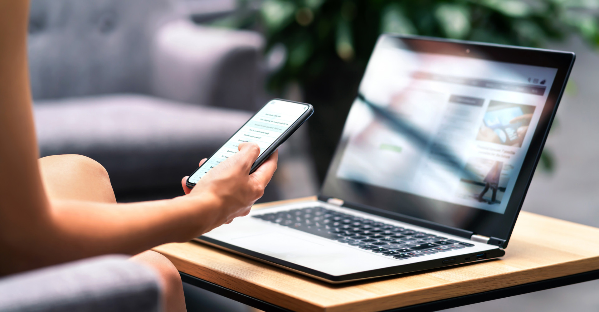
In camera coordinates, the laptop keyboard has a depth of 85 centimeters.
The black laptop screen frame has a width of 26 centimeters.
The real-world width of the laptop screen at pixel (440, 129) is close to 27 centimeters.
